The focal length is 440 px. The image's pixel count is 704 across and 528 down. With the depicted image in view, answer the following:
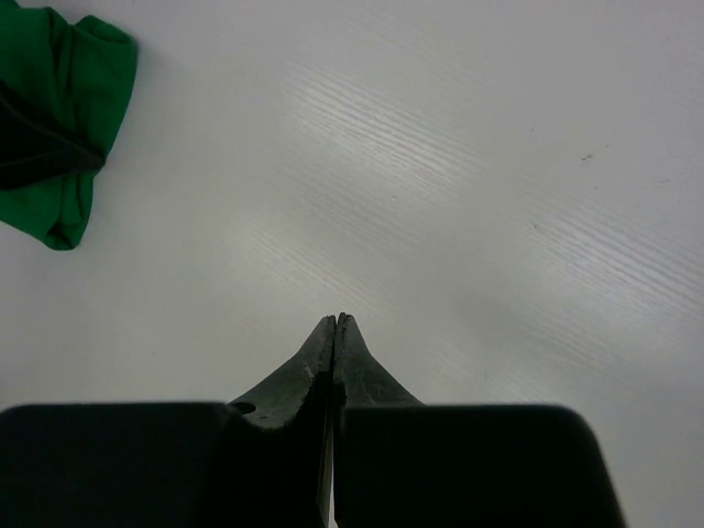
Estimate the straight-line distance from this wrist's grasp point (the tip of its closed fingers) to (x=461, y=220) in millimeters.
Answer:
169

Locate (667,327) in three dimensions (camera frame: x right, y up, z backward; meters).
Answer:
(0.190, -0.036, -0.261)

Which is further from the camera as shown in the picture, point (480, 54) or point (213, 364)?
point (213, 364)

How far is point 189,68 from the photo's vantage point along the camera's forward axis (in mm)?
339

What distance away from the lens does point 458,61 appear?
0.28 m

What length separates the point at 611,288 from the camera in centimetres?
26.8

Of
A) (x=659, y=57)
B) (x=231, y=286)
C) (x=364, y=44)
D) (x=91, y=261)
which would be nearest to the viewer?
(x=659, y=57)

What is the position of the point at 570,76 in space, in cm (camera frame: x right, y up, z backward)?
(13.0, 11.5, -25.9)

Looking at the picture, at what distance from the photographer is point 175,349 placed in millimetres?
384

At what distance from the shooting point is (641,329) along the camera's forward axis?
0.27m

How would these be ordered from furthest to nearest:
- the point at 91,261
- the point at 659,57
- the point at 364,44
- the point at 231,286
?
1. the point at 91,261
2. the point at 231,286
3. the point at 364,44
4. the point at 659,57

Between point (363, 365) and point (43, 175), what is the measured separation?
35.9 cm

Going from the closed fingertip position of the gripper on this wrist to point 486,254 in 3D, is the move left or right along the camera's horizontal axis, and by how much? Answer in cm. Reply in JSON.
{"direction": "right", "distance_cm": 9.3}

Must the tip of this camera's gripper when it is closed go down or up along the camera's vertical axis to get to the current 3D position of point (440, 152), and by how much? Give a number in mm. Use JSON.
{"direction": "up", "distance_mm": 96}

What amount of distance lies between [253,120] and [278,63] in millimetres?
45

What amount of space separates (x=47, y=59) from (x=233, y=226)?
0.19 metres

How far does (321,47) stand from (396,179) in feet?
0.35

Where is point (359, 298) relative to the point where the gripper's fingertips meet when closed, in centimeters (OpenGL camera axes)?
(0.9, -0.4, -17.2)

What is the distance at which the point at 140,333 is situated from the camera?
39.5cm

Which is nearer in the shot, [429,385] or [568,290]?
[568,290]

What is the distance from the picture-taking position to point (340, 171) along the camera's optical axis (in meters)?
0.31

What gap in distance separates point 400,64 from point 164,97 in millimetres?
195

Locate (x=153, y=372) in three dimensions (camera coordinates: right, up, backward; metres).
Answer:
(-0.184, -0.096, -0.396)

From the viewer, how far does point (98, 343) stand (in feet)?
1.36

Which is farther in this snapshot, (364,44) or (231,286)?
(231,286)

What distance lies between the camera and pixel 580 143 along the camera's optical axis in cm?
26.2

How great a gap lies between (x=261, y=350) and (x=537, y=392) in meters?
0.21
